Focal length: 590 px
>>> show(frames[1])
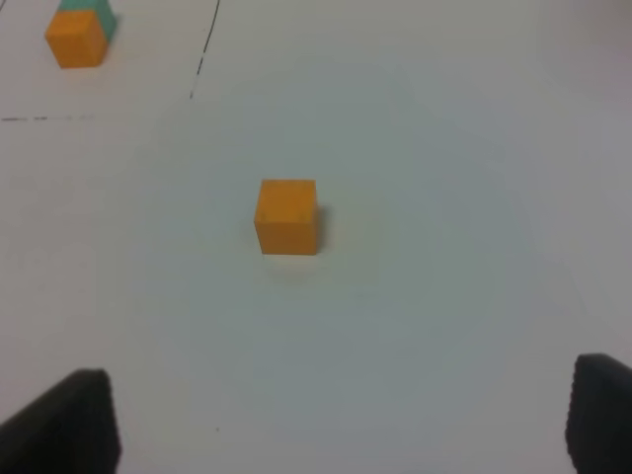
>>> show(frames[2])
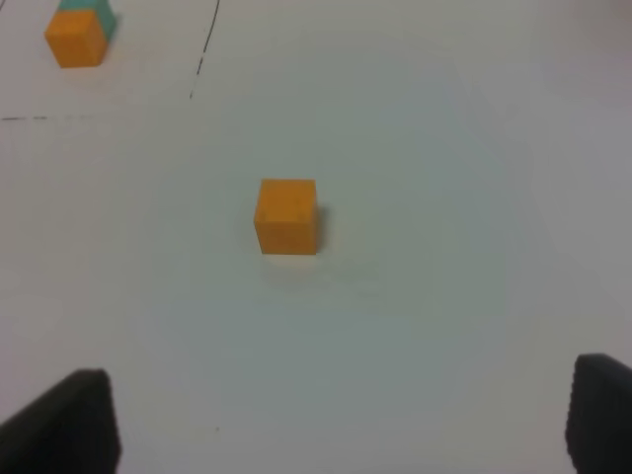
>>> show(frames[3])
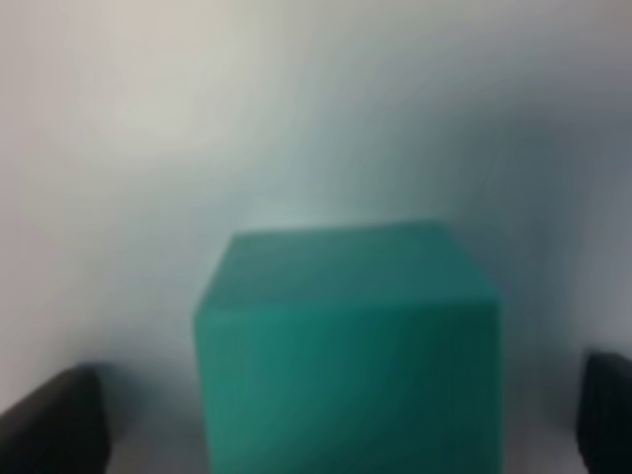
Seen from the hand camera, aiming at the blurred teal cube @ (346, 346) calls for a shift up.
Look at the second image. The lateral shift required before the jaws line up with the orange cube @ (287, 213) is 22 mm to the left.
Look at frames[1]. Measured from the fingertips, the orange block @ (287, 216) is 295 mm away.
